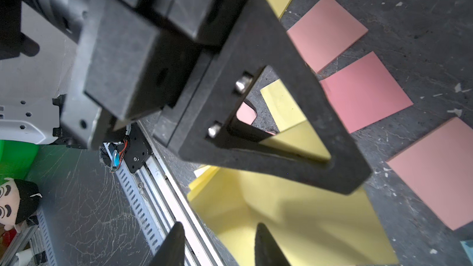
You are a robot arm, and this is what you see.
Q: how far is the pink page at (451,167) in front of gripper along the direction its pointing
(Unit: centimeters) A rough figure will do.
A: The pink page at (451,167): 11 centimeters.
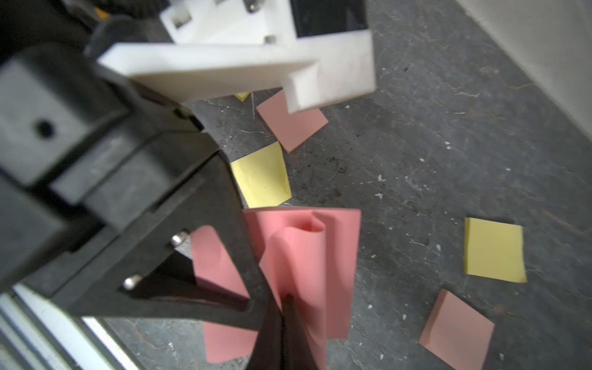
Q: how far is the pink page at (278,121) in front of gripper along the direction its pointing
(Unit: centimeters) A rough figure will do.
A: The pink page at (278,121): 24 centimeters.
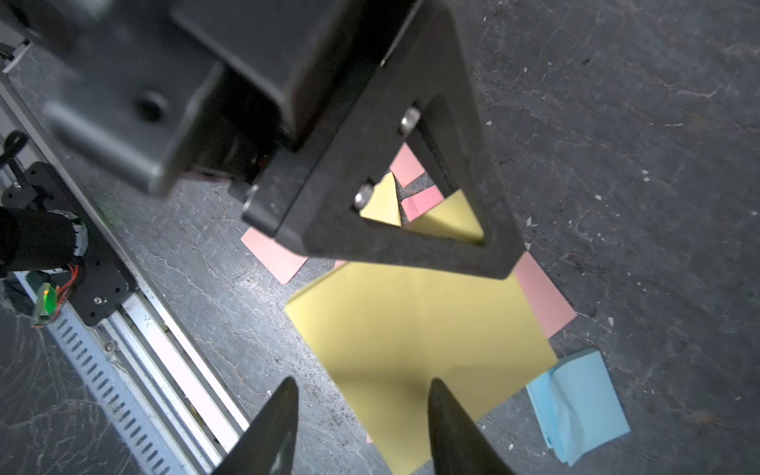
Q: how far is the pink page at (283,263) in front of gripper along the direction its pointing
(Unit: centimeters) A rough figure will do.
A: The pink page at (283,263): 20 centimeters.
